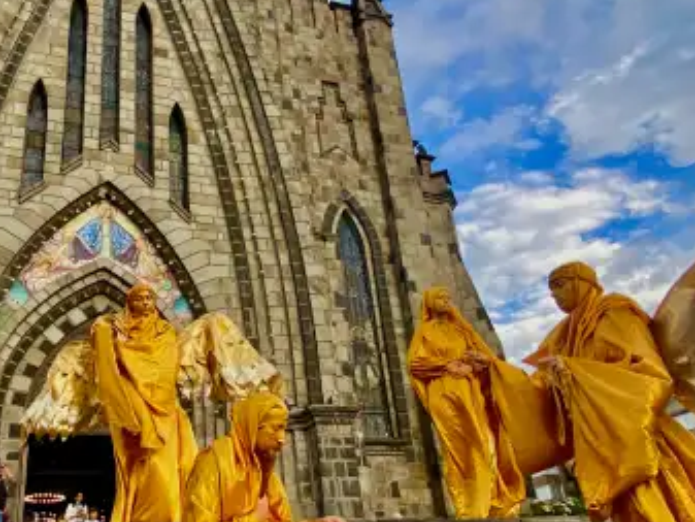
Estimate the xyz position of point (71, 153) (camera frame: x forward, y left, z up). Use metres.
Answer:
(11.93, 4.93, 1.90)

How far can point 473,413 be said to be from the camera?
627 centimetres

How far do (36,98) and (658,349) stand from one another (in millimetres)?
11473

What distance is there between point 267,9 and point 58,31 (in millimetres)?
4324

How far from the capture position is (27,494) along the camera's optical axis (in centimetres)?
1003

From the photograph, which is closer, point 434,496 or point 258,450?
point 258,450

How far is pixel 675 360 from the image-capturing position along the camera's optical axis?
4057 mm

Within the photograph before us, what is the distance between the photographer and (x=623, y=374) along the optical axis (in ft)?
12.4

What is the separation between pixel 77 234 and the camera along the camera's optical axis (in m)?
11.3

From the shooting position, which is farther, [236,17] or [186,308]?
[236,17]

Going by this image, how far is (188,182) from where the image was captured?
41.2ft

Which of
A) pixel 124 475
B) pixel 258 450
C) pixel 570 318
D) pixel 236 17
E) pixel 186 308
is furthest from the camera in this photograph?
pixel 236 17

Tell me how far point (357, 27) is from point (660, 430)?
49.6 feet

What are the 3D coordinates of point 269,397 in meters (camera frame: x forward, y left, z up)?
(3.58, 0.42, -0.72)

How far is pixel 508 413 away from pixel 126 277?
330 inches

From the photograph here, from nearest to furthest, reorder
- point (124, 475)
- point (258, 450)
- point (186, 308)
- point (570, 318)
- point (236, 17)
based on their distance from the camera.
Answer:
point (258, 450), point (570, 318), point (124, 475), point (186, 308), point (236, 17)

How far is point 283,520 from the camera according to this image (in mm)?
3639

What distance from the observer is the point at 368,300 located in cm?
1405

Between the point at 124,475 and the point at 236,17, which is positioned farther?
the point at 236,17

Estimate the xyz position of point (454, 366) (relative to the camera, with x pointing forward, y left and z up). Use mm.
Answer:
(4577, -656, -687)

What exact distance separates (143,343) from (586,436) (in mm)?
4092

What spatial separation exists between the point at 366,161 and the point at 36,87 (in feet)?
22.8

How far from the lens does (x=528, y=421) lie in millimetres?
4235
